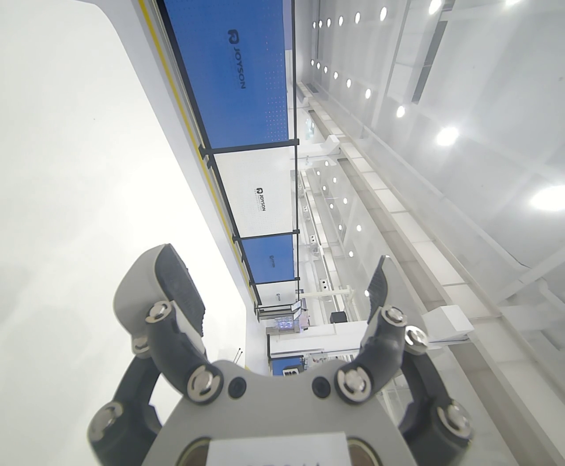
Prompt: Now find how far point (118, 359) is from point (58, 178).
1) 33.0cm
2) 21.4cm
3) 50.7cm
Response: 2

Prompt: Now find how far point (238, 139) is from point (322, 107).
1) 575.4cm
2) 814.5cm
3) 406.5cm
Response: 1

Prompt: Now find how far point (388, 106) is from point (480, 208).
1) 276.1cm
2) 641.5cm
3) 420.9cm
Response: 1

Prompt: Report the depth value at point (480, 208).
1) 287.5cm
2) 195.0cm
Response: 1

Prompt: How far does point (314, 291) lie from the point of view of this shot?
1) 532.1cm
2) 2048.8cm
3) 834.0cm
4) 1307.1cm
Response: 1

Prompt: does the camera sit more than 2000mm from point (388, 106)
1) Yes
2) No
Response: 1

